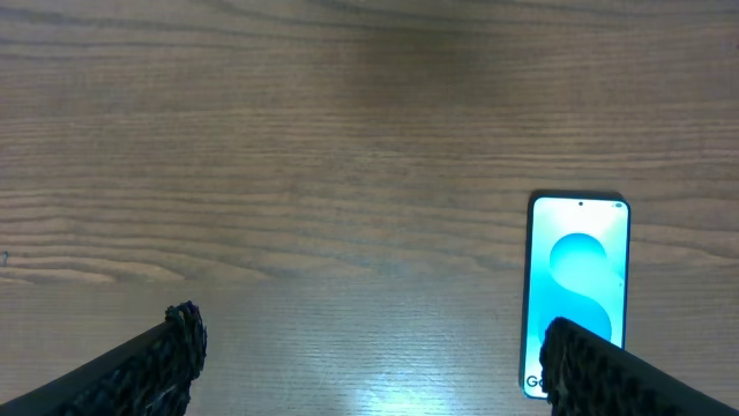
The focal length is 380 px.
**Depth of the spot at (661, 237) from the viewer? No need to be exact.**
About 0.29 meters.

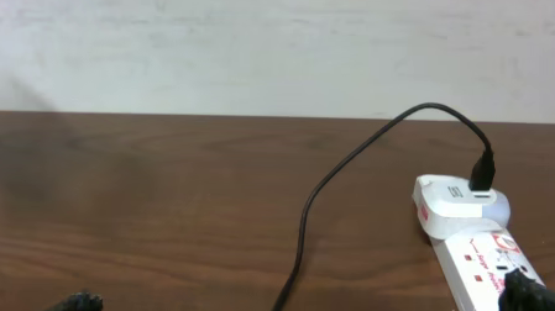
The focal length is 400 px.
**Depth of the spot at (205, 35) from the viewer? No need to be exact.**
About 0.58 meters.

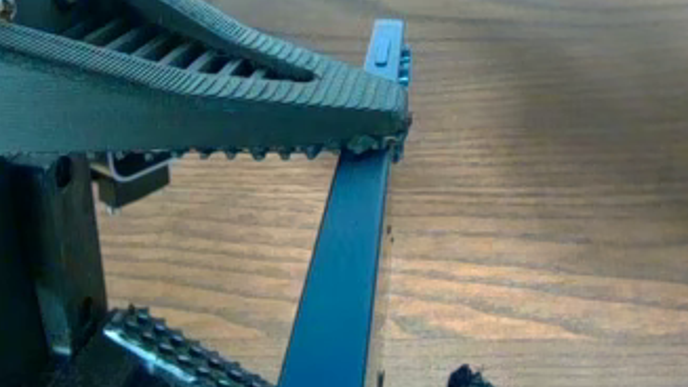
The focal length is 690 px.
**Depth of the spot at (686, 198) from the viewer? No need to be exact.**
About 0.40 meters.

